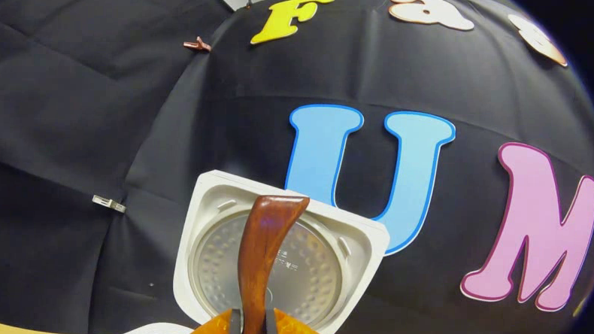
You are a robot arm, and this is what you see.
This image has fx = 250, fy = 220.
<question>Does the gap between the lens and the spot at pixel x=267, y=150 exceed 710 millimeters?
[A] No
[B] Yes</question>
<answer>[A] No</answer>
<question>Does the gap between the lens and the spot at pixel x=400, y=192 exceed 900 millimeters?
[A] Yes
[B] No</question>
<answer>[B] No</answer>
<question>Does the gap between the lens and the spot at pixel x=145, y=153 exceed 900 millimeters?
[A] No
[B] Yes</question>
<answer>[A] No</answer>
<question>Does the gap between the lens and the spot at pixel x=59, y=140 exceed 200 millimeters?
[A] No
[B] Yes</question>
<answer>[B] Yes</answer>
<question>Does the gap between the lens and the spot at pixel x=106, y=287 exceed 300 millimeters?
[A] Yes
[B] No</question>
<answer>[A] Yes</answer>
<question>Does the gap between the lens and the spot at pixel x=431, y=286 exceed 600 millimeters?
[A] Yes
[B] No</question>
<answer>[B] No</answer>
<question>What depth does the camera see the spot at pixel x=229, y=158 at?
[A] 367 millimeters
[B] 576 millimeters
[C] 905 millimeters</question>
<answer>[B] 576 millimeters</answer>
